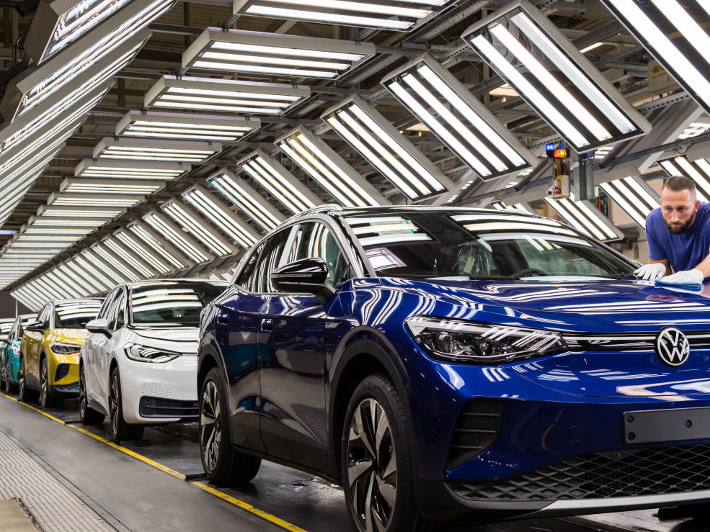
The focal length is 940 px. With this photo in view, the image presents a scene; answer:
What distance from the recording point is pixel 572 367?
138 inches

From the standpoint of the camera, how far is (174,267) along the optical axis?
107 feet

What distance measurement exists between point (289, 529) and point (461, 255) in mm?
1777

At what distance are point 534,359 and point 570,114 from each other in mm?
8416

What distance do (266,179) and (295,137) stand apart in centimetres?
259

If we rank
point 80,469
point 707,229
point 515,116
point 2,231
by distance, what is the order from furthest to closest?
point 2,231 > point 515,116 > point 80,469 > point 707,229

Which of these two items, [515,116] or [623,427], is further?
[515,116]

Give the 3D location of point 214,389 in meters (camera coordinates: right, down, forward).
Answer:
(-0.97, 0.86, 6.54)

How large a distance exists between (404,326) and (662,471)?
1.13 meters

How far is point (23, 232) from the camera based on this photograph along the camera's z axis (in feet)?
100

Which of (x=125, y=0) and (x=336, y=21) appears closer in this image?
(x=125, y=0)

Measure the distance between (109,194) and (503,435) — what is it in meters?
21.1

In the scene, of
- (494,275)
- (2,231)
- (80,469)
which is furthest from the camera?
(2,231)

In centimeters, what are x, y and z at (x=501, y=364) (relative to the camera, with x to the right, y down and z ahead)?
(55, 37, 352)

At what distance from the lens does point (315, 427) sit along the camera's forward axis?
4.70 metres

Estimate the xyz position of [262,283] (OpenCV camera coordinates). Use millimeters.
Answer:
(-585, 110, 6006)

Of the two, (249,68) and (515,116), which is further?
(515,116)

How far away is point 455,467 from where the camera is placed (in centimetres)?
350

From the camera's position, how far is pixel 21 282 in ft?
184

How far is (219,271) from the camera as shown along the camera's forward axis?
28.0 m

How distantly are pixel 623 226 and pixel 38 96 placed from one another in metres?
15.1

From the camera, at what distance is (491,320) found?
362 cm

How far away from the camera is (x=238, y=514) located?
563cm
